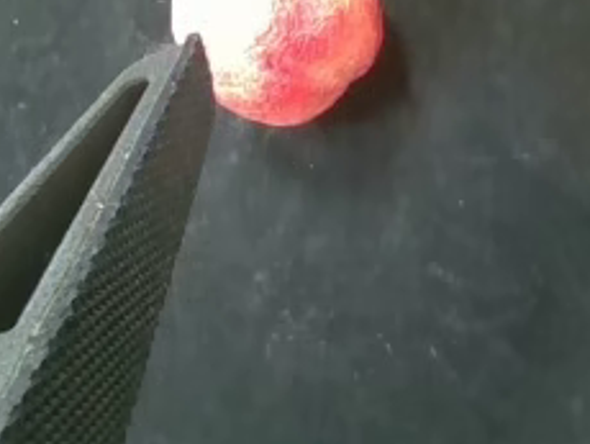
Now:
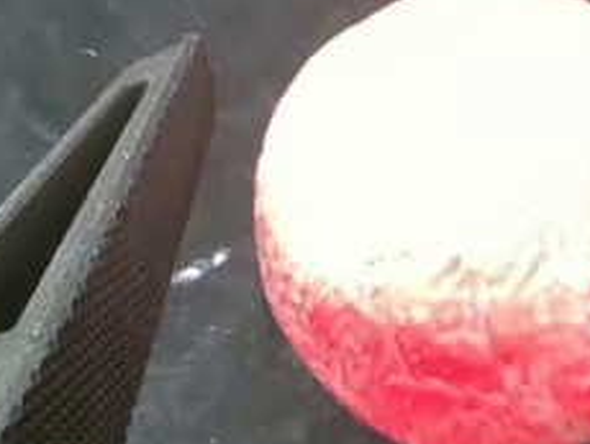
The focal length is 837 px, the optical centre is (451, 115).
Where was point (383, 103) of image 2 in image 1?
out of view
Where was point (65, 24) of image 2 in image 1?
out of view
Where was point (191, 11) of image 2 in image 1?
out of view
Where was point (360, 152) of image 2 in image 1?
out of view
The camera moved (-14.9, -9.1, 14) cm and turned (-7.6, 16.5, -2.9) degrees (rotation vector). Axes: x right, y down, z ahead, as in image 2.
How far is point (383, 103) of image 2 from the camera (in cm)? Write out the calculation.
Match in image 1: out of view, so can't triangulate
Estimated depth ≈ 9.9 cm
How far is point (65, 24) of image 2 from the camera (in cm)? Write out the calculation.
Match in image 1: out of view, so can't triangulate
Estimated depth ≈ 16.5 cm
